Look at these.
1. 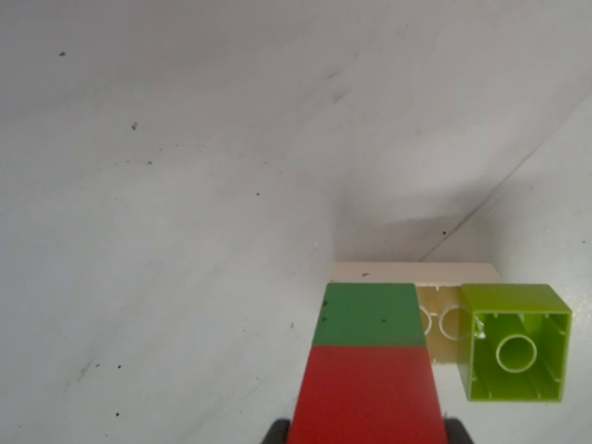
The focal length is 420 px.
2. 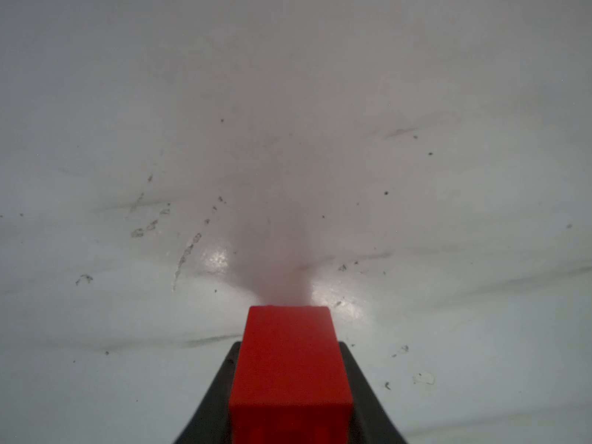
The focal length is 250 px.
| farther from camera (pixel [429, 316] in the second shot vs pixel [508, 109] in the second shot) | pixel [429, 316] in the second shot |
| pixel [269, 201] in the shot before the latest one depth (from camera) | 169 mm |
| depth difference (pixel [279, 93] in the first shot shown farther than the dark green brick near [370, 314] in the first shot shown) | 37 mm |
